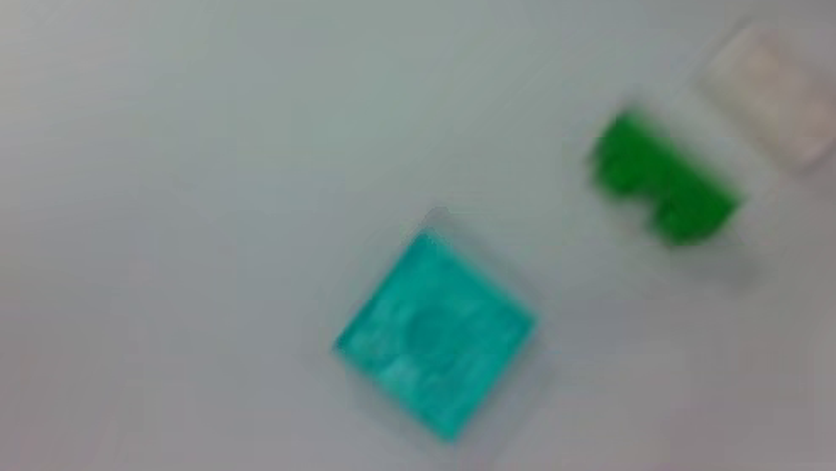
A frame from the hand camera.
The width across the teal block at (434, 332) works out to 3.2cm.
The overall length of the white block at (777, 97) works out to 3.4cm.
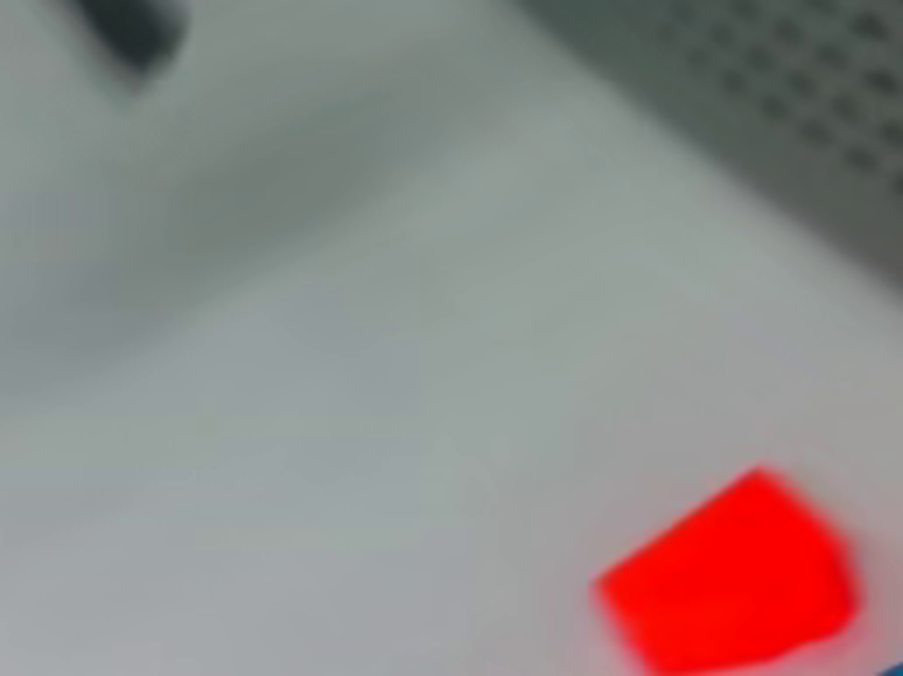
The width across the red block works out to 2.3cm.
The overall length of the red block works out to 3.4cm.
